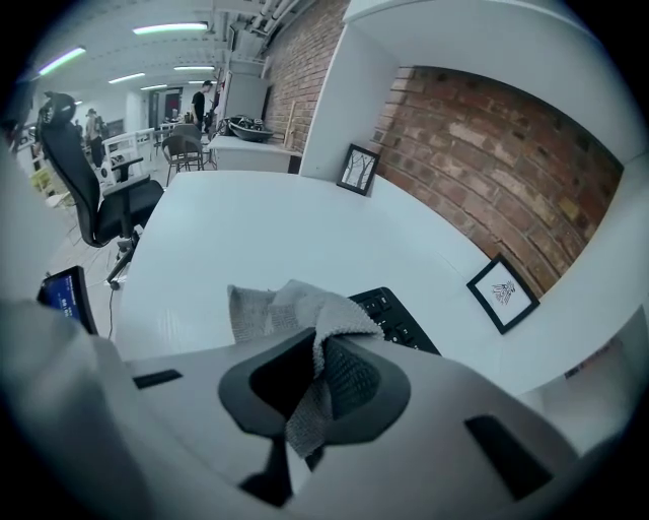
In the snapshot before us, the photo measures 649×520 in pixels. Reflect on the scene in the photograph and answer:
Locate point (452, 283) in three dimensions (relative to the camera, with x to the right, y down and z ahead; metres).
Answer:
(0.284, 0.062, 0.275)

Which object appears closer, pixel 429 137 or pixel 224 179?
pixel 224 179

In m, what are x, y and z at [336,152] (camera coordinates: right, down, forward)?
(0.046, -0.350, 0.467)

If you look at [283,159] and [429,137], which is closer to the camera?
[429,137]

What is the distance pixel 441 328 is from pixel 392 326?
11.2 centimetres

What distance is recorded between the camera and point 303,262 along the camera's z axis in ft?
0.65

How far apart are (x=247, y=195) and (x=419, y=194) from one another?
1.694 ft

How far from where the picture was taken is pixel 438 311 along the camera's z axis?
200 millimetres

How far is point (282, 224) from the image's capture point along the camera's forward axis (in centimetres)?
24.4

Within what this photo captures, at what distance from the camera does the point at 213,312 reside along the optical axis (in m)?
0.12

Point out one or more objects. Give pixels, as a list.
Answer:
- cloth [294, 315]

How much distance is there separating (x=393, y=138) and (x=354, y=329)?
26.35 inches

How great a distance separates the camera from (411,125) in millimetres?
403

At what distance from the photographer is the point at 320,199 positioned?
1.212 ft

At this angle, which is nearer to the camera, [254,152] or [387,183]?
[387,183]

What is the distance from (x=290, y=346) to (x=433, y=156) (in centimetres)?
60.4

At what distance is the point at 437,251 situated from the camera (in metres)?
0.36

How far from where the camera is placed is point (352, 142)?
1.525 ft
